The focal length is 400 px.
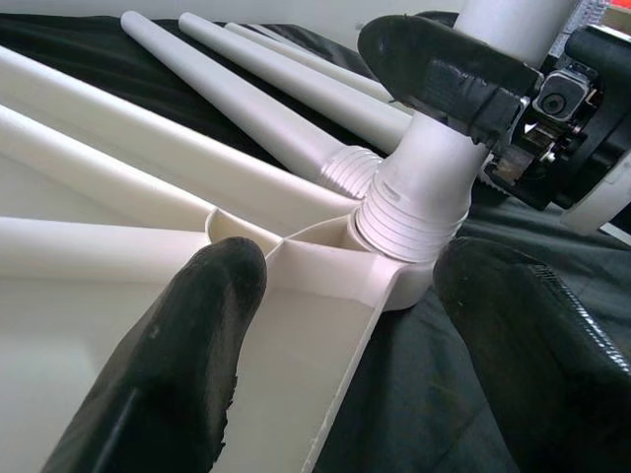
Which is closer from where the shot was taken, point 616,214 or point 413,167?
point 616,214

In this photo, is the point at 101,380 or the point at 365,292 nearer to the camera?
the point at 101,380

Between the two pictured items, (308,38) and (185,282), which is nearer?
(185,282)

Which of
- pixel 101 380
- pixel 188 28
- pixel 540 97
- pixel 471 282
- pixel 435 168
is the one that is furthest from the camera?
pixel 188 28

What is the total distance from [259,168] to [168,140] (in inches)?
2.51

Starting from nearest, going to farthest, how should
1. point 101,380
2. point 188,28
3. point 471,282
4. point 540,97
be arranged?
point 101,380
point 471,282
point 540,97
point 188,28

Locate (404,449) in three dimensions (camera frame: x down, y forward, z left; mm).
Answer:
(88, 164, -35)

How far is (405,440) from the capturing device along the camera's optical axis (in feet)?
0.547

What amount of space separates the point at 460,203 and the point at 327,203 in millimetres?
75

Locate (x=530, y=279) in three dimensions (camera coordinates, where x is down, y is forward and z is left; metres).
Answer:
(0.007, 0.070, -0.037)

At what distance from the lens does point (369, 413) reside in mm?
171

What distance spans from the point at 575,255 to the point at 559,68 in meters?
0.238

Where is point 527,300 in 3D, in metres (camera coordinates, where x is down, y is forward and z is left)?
(0.011, 0.067, -0.035)

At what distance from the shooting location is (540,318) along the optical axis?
0.064 metres

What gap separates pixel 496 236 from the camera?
0.314 metres

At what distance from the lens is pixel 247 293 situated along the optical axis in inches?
3.41

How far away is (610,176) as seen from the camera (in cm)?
12.5

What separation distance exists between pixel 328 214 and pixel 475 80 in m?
0.122

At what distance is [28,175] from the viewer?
8.93 inches

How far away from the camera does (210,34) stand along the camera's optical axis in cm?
49.1

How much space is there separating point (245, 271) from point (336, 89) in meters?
0.345

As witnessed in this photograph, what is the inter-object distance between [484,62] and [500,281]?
91 mm

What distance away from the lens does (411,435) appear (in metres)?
0.169
